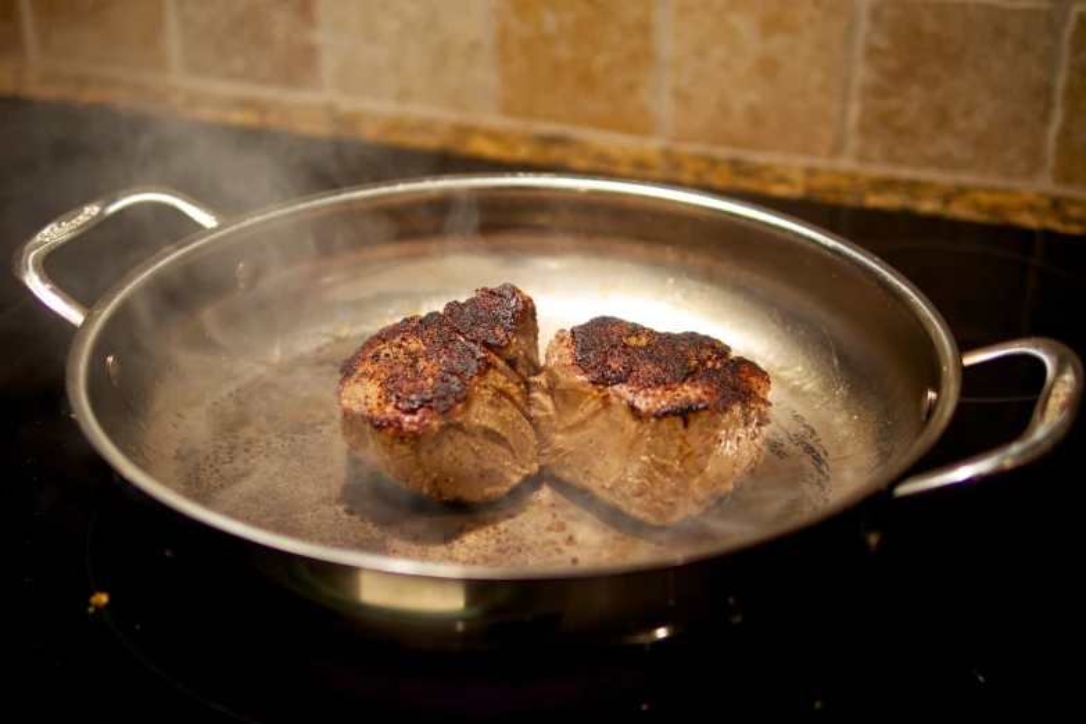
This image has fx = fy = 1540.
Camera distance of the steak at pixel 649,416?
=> approx. 51.4cm
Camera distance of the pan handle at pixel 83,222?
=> approx. 58.5cm
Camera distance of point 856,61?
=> approx. 72.8cm
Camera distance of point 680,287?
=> approx. 65.6cm
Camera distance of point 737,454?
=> approx. 52.4cm
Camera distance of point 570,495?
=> approx. 54.0cm
